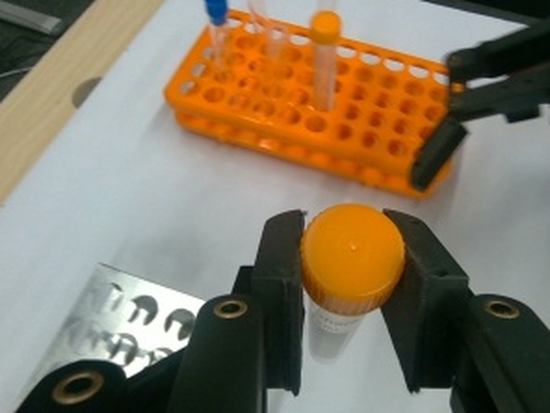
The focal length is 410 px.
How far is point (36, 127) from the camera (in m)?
0.401
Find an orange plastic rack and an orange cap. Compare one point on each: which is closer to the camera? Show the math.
Orange plastic rack: pixel (240, 99), depth ~ 33.9 cm
Orange cap: pixel (352, 240), depth ~ 7.8 cm
Comparison: 7.8 < 33.9
Closer: orange cap
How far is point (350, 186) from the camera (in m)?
0.356
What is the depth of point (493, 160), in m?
0.373
